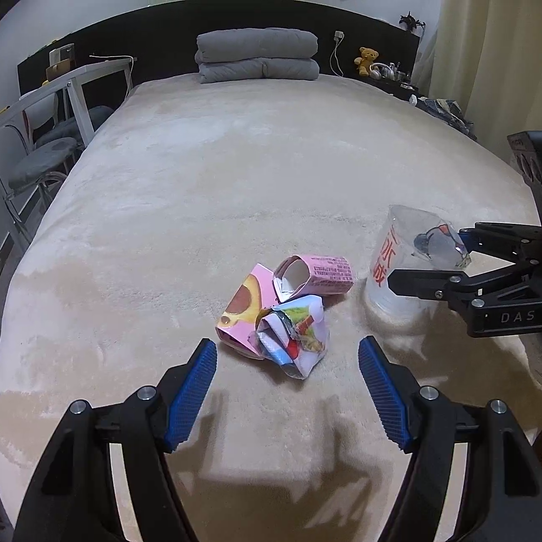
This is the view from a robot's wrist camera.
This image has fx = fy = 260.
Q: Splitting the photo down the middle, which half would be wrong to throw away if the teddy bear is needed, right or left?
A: right
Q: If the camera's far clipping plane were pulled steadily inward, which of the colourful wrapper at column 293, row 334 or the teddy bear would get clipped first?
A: the teddy bear
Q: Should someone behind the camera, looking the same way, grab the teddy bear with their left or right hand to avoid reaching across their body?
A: right
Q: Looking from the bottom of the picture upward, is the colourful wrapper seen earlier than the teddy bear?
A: yes
